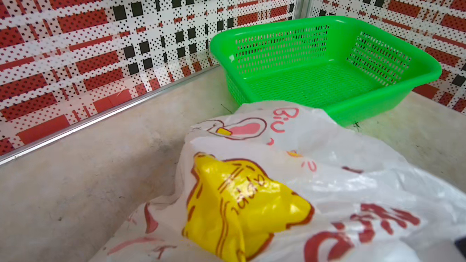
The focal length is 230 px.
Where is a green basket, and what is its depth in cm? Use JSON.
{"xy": [330, 63], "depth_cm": 58.4}
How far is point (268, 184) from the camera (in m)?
0.102
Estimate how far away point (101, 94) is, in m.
0.445
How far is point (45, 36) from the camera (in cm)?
34.0
